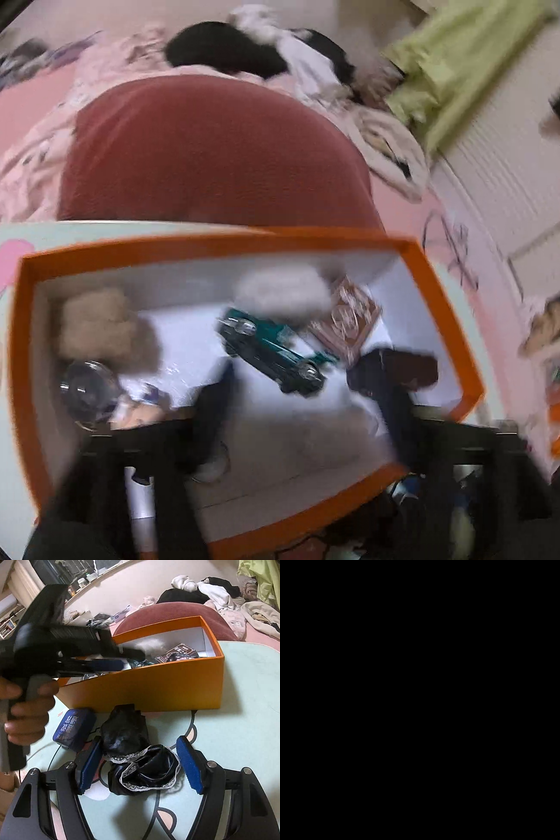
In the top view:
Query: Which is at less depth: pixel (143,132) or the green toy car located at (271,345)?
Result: the green toy car located at (271,345)
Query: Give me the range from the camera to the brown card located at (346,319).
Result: 17.3 cm
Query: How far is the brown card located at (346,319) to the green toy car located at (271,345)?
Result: 5.9 cm
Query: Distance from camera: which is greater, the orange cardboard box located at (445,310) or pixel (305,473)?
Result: the orange cardboard box located at (445,310)
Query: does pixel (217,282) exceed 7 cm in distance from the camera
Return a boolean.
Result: true
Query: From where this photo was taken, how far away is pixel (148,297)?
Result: 14.2 cm
